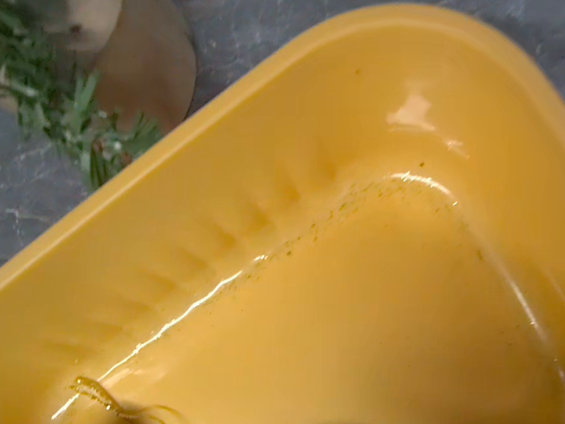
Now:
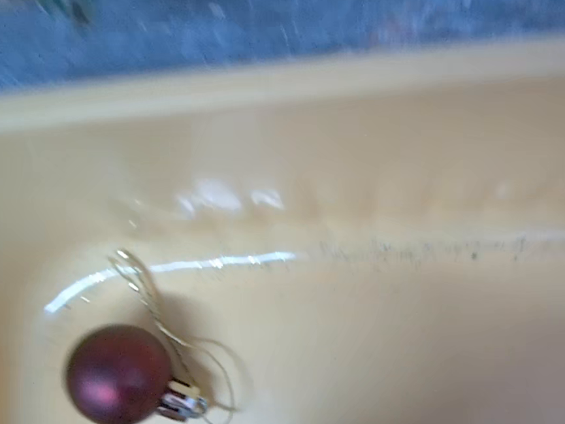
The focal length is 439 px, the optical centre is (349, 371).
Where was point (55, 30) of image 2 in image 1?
hidden
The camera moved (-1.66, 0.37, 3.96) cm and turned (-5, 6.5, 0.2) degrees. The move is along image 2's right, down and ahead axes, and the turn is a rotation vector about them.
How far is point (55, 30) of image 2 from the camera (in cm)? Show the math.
Same point in image 1: hidden, so can't triangulate
Depth by eye ≈ 14.1 cm
